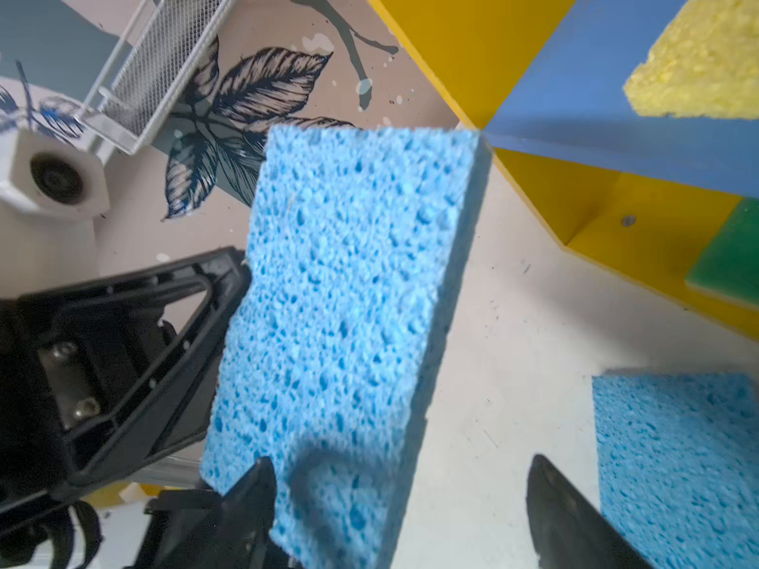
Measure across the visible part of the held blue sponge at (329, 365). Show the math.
Real span ≈ 12.4 cm
Endpoints: (287, 552), (384, 129)
Span in the image = sqrt((384 - 287)^2 + (552 - 129)^2) = 434 px
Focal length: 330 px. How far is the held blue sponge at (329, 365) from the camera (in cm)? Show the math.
Depth = focal length * real span / span in the image = 330 * 12.4 / 434 = 9.4 cm
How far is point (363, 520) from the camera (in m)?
0.09
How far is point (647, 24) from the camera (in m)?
0.15
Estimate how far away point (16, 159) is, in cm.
13.0
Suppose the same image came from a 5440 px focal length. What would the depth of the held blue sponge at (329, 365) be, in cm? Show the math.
Depth = focal length * real span / span in the image = 5440 * 12.4 / 434 = 155.4 cm
